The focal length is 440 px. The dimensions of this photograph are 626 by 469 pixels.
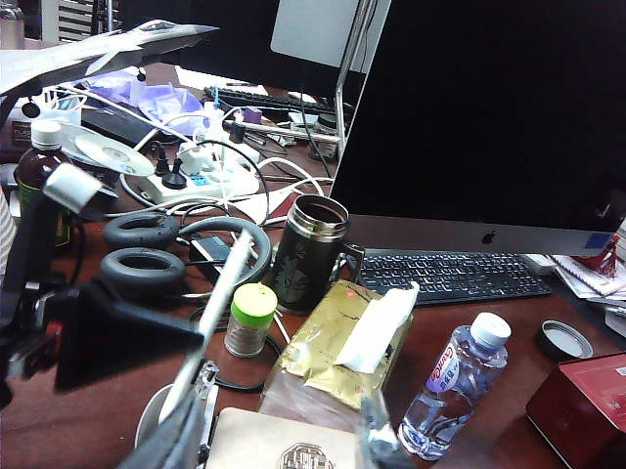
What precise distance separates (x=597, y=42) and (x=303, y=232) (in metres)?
0.49

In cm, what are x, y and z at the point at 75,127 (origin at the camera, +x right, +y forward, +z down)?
(-37.0, 68.2, -16.1)

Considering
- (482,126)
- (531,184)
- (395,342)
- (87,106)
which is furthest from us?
(87,106)

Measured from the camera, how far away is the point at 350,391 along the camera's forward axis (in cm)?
42.4

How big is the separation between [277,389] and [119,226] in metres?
0.33

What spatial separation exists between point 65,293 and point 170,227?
38.6 cm

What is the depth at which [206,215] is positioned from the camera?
764mm

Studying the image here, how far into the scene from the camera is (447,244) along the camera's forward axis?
75.9cm

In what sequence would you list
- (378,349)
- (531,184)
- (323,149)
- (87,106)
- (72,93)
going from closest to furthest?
1. (378,349)
2. (531,184)
3. (72,93)
4. (87,106)
5. (323,149)

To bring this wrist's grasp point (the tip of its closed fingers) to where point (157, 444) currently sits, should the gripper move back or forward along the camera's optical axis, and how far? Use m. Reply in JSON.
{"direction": "back", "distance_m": 0.019}

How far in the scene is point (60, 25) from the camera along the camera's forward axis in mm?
2435

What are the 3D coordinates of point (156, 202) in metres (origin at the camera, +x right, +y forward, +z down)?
(-0.273, 0.752, -0.051)

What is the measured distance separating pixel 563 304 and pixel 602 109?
376 millimetres

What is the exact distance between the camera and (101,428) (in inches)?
16.62

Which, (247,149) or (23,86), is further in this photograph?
(247,149)

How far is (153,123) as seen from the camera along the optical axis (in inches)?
35.16

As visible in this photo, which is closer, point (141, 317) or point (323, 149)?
point (141, 317)

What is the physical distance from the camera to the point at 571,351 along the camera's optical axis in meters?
0.71

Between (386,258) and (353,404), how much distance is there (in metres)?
0.40

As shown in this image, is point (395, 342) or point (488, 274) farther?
point (488, 274)

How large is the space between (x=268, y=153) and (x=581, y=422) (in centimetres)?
79.2

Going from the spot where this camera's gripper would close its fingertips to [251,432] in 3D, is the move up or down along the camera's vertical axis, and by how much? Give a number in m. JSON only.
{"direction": "down", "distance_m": 0.123}

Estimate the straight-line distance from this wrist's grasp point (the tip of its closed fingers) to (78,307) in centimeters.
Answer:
20.8

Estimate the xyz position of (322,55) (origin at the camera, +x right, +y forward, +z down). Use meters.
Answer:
(0.008, 1.036, -0.414)

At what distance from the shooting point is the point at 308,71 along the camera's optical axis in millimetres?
1062

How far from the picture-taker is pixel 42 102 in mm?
759

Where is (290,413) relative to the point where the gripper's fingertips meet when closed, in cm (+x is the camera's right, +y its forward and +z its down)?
(-1.9, 35.1, 14.4)
